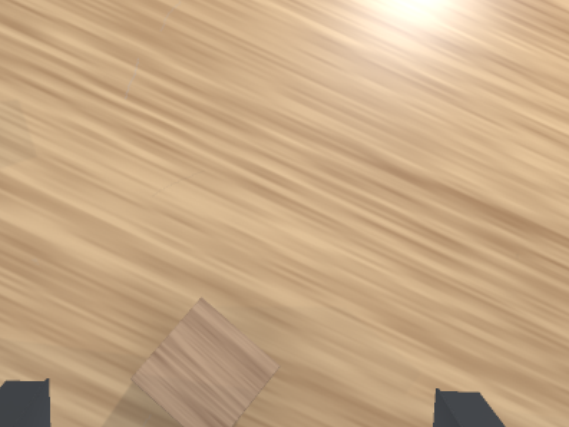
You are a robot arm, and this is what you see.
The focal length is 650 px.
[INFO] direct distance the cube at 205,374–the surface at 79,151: 13 cm
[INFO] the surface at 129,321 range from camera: 29 cm
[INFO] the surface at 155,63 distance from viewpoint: 32 cm
